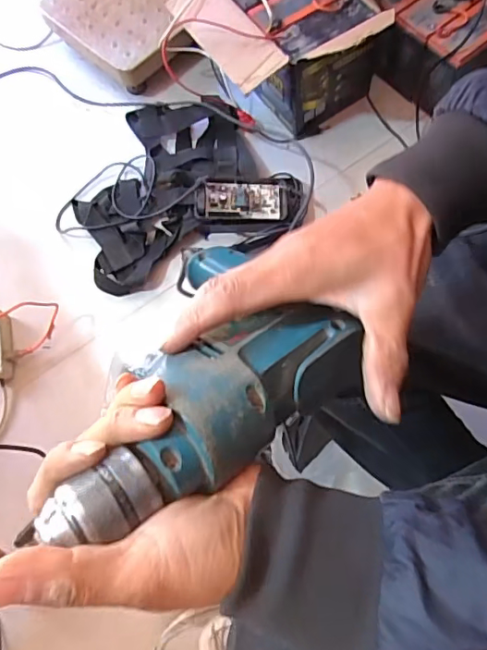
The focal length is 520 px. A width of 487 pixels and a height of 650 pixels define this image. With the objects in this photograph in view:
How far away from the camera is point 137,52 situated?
100.1 cm

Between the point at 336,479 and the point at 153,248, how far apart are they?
51.4cm

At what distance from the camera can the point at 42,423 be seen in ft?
3.000

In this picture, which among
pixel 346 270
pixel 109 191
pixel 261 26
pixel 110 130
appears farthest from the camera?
pixel 110 130

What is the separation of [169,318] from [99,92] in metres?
0.531

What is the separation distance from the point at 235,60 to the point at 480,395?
67.5cm

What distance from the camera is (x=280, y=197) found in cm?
93.3

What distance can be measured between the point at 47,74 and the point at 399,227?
1085 mm

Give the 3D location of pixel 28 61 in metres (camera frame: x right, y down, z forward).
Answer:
(-0.494, -0.608, 1.156)

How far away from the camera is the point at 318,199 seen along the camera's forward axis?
3.193 feet

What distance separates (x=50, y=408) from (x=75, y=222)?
33.5cm

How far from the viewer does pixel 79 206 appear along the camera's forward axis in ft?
3.101

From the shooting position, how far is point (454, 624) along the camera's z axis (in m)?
0.239

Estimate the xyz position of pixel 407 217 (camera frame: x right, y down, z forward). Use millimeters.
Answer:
(98, -65, 300)

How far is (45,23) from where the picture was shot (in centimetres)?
108.2

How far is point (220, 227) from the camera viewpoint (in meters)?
0.941

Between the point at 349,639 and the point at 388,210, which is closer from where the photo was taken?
the point at 349,639

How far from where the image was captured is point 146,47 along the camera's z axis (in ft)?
3.305

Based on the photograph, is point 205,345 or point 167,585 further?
point 205,345

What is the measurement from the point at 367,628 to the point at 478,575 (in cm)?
5.6

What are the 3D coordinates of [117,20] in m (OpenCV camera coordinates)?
(-0.264, -0.640, 1.036)

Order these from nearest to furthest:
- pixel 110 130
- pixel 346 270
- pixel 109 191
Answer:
pixel 346 270
pixel 109 191
pixel 110 130

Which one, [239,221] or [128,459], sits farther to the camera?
[239,221]
